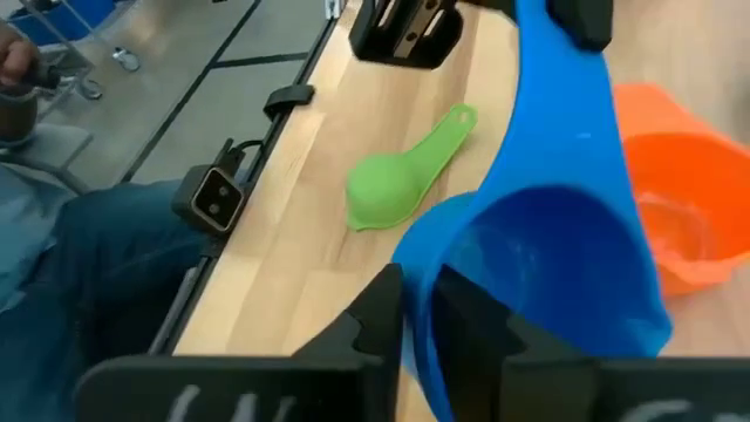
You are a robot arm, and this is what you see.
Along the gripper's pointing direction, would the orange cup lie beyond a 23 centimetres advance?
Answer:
no
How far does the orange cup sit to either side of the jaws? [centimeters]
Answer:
I'd say 15.9 centimetres right.
